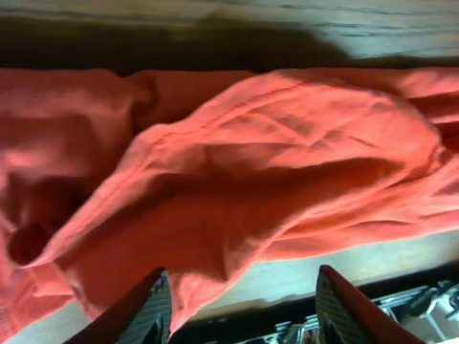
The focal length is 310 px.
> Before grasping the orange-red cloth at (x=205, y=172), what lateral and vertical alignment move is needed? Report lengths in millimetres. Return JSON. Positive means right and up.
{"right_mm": -20, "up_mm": 3}
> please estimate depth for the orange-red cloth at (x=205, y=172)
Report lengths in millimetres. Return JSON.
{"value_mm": 157}
